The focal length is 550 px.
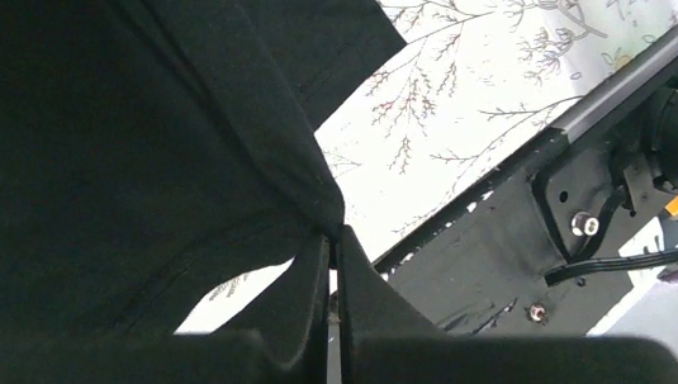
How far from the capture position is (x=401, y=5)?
0.23m

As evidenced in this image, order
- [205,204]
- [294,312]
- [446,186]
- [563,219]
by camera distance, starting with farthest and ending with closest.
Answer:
1. [563,219]
2. [446,186]
3. [205,204]
4. [294,312]

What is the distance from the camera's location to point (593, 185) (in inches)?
11.37

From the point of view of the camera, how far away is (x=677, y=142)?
0.917 ft

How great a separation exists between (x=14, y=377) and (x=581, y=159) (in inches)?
11.34

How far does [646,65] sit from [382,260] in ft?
0.62

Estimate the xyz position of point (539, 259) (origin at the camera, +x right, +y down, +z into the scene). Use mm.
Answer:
(107, 36, 292)

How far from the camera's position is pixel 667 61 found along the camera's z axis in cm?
30.3

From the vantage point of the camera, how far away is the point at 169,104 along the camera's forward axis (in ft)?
0.66

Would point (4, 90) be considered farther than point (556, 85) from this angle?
No

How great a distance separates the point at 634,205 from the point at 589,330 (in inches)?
3.03

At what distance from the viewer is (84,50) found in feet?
0.61

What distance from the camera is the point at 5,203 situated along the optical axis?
18.8cm

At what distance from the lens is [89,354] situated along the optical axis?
34mm

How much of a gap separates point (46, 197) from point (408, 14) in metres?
0.16

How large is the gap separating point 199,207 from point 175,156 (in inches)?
0.87

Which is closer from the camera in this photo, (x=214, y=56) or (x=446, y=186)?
(x=214, y=56)

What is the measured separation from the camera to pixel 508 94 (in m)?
0.26

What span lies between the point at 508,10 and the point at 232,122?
0.473 feet

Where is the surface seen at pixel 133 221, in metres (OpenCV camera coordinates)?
(-0.077, 0.011, 0.206)

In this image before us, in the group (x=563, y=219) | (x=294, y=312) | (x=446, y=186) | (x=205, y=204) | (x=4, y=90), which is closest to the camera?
(x=294, y=312)

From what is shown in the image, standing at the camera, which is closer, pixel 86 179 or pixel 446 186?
pixel 86 179

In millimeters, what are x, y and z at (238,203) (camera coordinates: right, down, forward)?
(-40, 4, 217)
